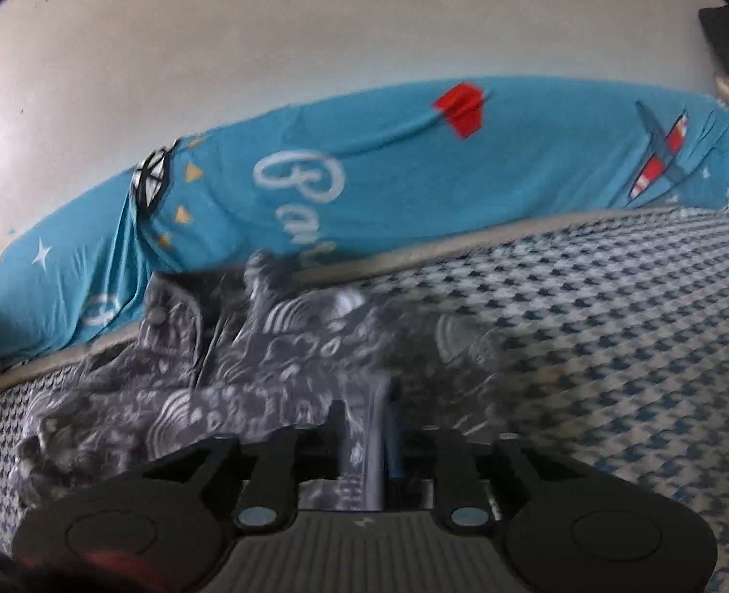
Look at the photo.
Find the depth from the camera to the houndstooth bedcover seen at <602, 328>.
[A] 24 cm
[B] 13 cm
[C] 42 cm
A
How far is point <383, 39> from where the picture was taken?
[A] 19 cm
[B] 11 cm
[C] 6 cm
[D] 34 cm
D
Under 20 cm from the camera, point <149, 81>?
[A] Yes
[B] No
B
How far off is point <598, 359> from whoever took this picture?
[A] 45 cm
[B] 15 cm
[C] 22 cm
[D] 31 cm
C
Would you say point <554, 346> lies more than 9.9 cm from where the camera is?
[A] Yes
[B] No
A
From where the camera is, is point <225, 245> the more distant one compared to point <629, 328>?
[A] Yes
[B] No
A
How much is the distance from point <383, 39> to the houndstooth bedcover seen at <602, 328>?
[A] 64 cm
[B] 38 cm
B
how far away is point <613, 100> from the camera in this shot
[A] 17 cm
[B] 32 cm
B
